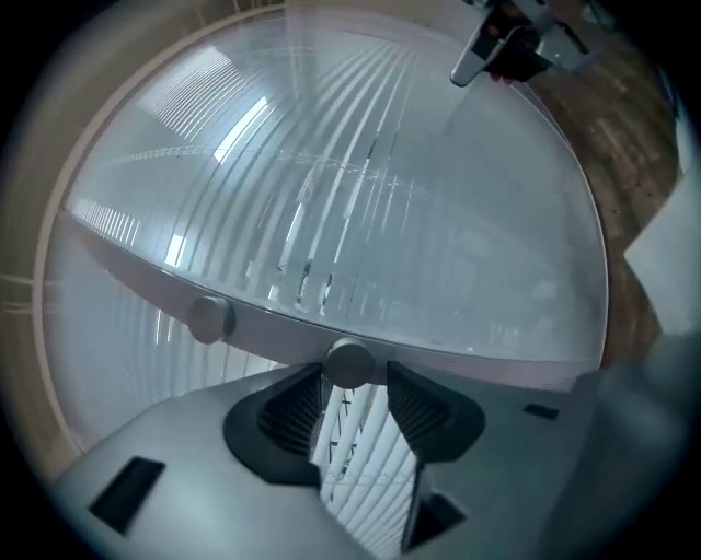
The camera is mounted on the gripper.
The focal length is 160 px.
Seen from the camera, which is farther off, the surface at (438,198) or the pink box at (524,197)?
This image doesn't seem to have a pink box in it.
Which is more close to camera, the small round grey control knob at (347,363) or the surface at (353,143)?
the small round grey control knob at (347,363)
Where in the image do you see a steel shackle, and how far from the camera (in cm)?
This photo doesn't show any steel shackle.
